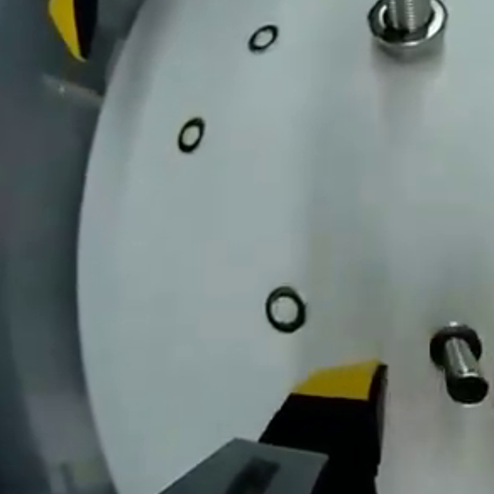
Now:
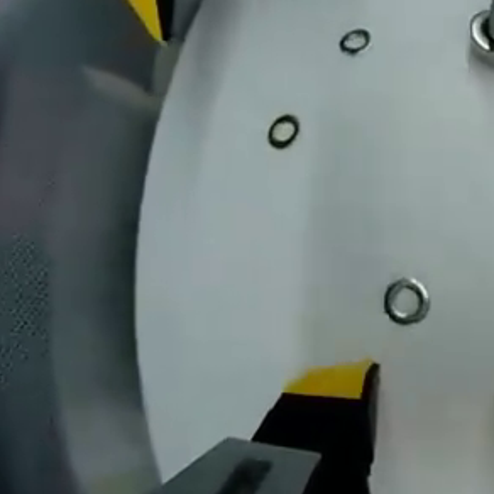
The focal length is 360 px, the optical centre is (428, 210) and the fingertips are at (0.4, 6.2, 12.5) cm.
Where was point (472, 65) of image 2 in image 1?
[375, 55]
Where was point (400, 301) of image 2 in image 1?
[283, 308]
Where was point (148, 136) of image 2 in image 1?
[89, 139]
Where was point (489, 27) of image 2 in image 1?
[389, 14]
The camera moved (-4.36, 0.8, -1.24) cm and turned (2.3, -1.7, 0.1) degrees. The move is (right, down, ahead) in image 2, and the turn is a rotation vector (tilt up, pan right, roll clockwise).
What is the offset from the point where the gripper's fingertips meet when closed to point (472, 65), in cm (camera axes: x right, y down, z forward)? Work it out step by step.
In image 1: (375, 55)
Lens distortion: too large to triangulate
Depth by eye ≈ 17.9 cm
Right of the camera ≈ 2.4 cm
Down from the camera ≈ -7.7 cm
Offset = (right, down, depth) − fingertips = (2.4, -7.7, 17.9) − (0.4, 6.2, 12.5) = (2.0, -13.9, 5.4) cm
Would the fingertips close on that exact spot? no
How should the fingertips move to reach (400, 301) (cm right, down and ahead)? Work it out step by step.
In image 1: (283, 308)
Lens distortion: too large to triangulate
Depth by eye ≈ 15.0 cm
Right of the camera = (x − centre x) × depth / focal length = (400 − 428) × 15.0 / 360 = -1.2 cm
Down from the camera = (y − centre y) × depth / focal length = (301 − 210) × 15.0 / 360 = 3.8 cm
Offset = (right, down, depth) − fingertips = (-1.2, 3.8, 15.0) − (0.4, 6.2, 12.5) = (-1.6, -2.4, 2.5) cm
Would the fingertips close on that exact spot? no
